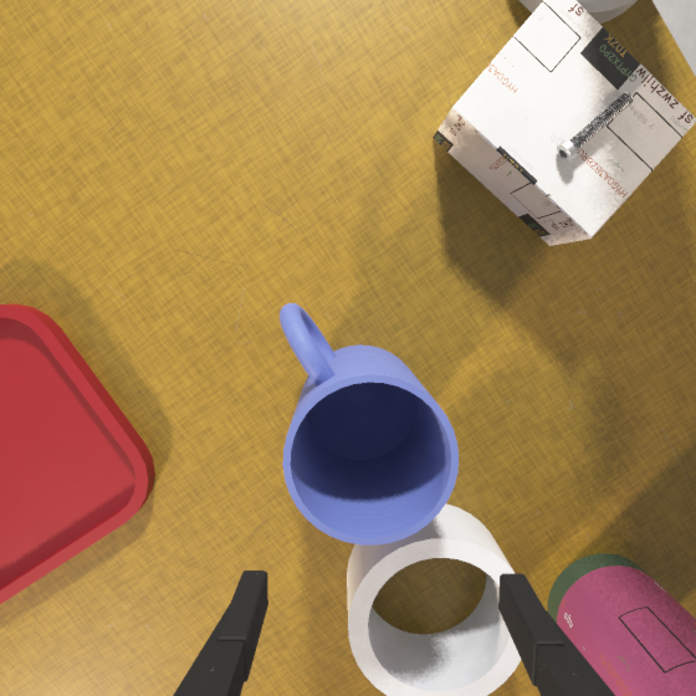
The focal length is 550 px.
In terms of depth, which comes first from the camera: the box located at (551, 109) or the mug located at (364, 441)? the box
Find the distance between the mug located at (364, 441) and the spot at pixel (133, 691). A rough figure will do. 22 cm
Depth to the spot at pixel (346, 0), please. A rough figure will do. 30 cm
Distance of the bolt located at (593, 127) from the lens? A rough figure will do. 25 cm
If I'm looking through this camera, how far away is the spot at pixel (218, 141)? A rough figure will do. 30 cm
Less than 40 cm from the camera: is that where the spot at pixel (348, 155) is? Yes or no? yes
